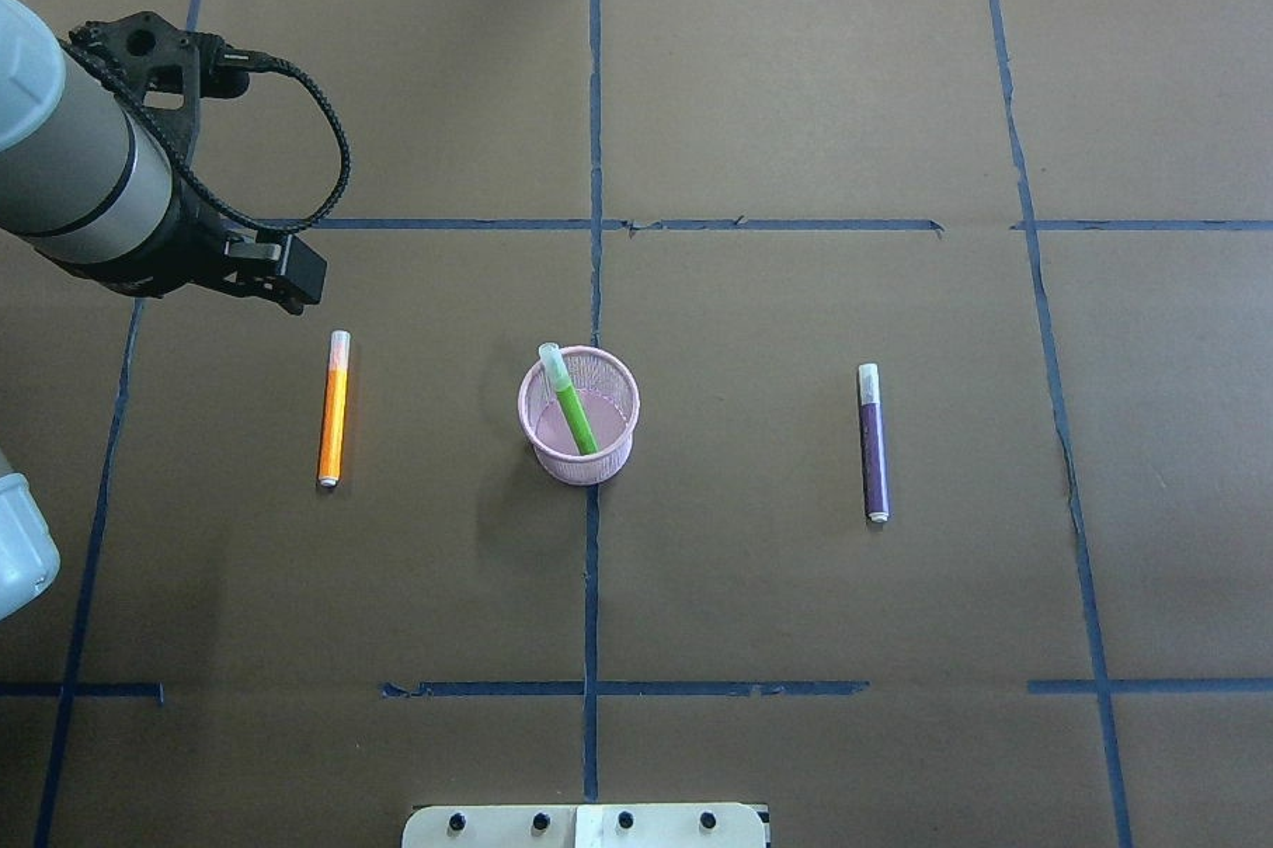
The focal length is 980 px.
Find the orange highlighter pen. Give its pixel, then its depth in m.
(330, 464), 0.809 m
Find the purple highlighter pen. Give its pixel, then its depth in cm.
(869, 382), 84.0 cm
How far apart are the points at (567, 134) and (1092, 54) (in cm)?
52.5
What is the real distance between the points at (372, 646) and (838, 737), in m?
0.36
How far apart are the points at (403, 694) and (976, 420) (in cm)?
51.8
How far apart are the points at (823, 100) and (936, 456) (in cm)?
35.9
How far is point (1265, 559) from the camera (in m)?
0.80
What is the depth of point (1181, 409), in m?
0.84
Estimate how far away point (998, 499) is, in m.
0.82
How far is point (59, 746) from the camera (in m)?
0.74
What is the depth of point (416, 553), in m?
0.79
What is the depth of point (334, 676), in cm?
75.8
